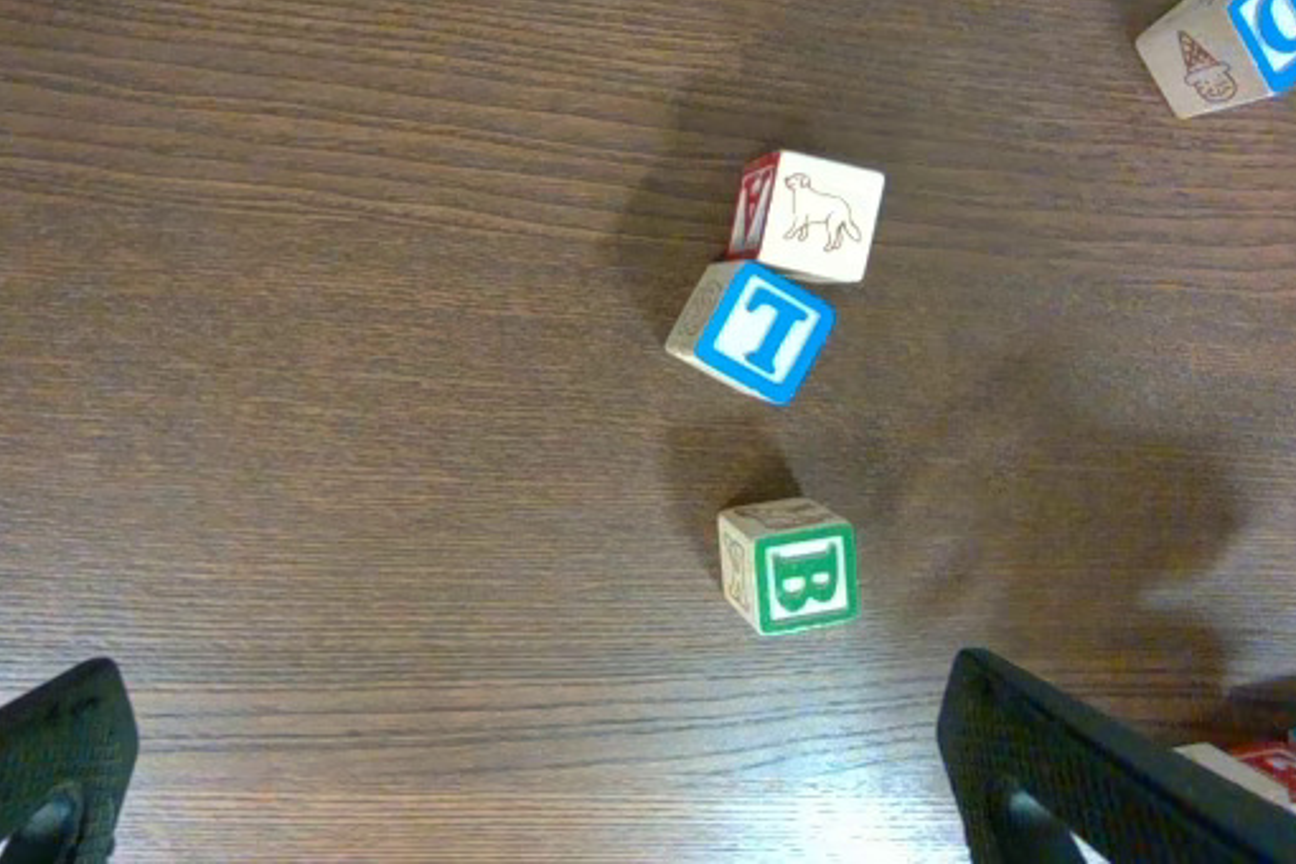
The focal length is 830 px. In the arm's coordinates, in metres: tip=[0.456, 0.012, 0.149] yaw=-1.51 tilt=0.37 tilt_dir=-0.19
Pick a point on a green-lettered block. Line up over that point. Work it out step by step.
Green-lettered block: pixel (786, 537)
Where the gripper would land: (491, 468)
Gap right in the image ≈ 0.081 m
Gap up in the image ≈ -0.015 m
Image right, in the arm's axes = (cos(yaw), sin(yaw)) = (cos(-1.51), sin(-1.51)) = (0.061, -0.998)
Image up, in the arm's axes = (-sin(yaw), cos(yaw)) = (0.998, 0.061)
Move = gap right * image right + gap up * image up = 0.081 * (0.061, -0.998) + (-0.015) * (0.998, 0.061) = (-0.010, -0.082) m
Target = tip + move = (0.456, 0.012) + (-0.010, -0.082) = (0.446, -0.070) m
Distance to move = sqrt((-0.010)^2 + (-0.082)^2) = 0.083 m
Lined up already (within 0.02 m)? 0.083 >= 0.02, so no
